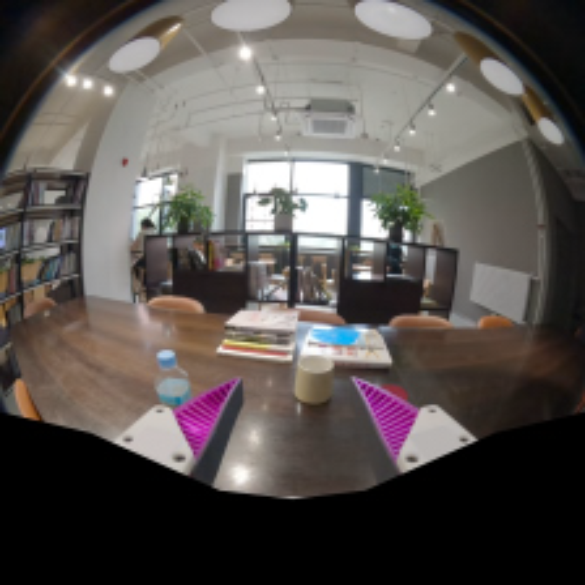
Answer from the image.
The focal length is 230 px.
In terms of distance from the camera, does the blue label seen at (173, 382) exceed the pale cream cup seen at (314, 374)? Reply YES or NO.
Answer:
NO
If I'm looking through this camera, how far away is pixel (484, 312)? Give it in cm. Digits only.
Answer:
274.4
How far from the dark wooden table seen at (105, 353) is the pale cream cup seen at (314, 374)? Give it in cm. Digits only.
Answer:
68.7
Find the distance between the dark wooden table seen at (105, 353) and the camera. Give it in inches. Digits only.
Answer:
21.5
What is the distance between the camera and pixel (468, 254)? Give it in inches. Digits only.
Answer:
129.6
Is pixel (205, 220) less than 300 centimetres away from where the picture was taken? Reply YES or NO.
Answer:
YES
